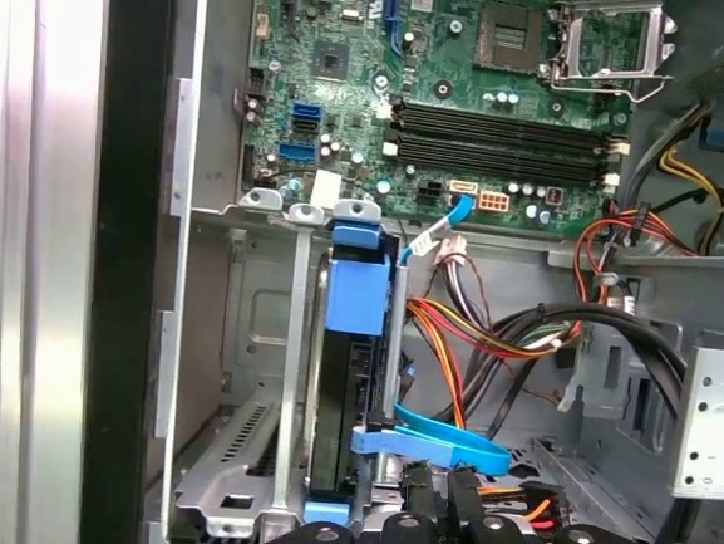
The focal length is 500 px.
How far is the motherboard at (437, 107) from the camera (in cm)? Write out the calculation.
True size: about 24.6 cm
Edge pixels: (247, 88), (626, 126)
Size in the image = sqrt((626 - 247)^2 + (126 - 88)^2) = 381 px
Depth = focal length * true size / size in the image = 500 * 24.6 / 381 = 32.3 cm
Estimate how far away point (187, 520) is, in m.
0.18
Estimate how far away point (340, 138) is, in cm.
31.5
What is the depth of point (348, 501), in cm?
19.2
